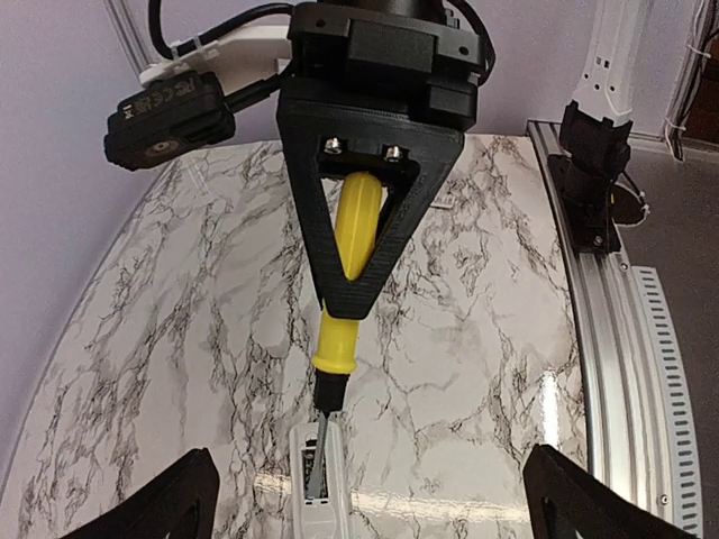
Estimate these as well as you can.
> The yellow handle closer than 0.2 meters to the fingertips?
Yes
